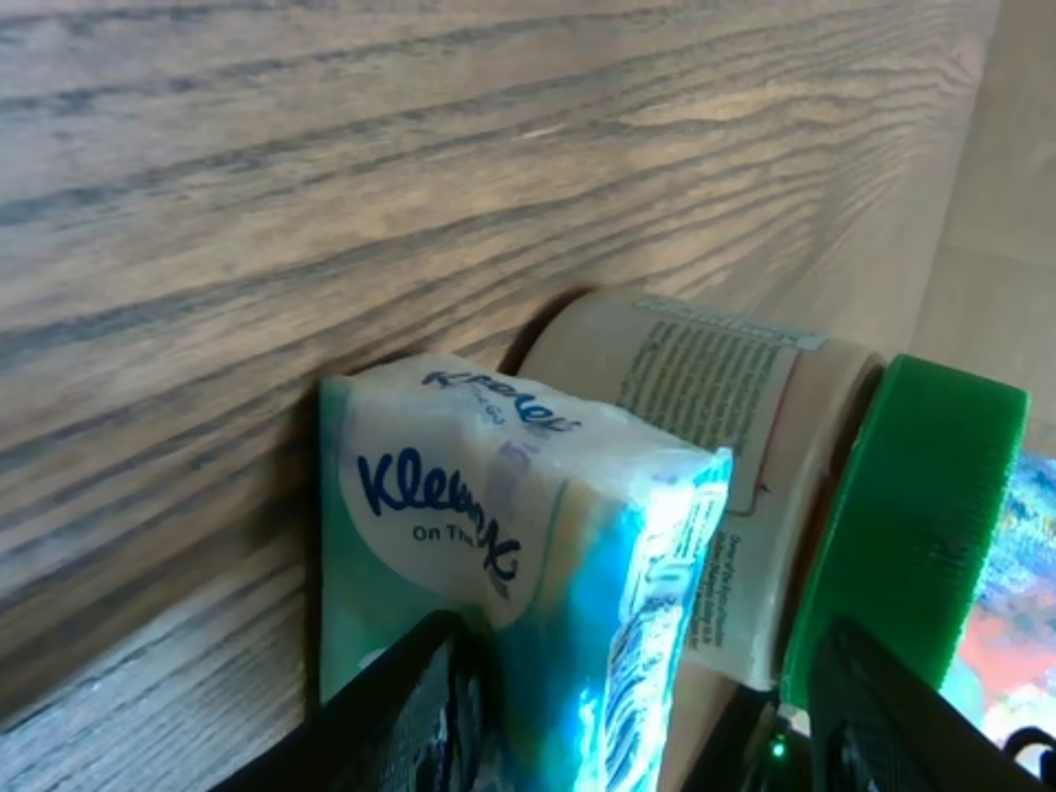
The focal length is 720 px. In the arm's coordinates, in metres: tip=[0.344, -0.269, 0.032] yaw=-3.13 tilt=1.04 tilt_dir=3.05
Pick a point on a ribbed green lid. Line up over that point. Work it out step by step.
Ribbed green lid: at (916, 509)
Spot straight below the gripper: (615, 650)
Gap right in the picture ~ 0.034 m
Gap up in the picture ~ 0.012 m
Picture right, in the arm's axes = (cos(yaw), sin(yaw)) = (cos(-3.13), sin(-3.13)) = (-1.000, -0.012)
Picture up, in the arm's axes = (-sin(yaw), cos(yaw)) = (0.012, -1.000)
Move = gap right * picture right + gap up * picture up = 0.034 * (-1.000, -0.012) + 0.012 * (0.012, -1.000) = (-0.034, -0.012) m
Goal = tip + move = (0.344, -0.269) + (-0.034, -0.012) = (0.310, -0.281) m
Distance to move = sqrt((-0.034)**2 + (-0.012)**2) = 0.036 m
Lined up already (within 0.02 m)? 0.036 >= 0.02, so no
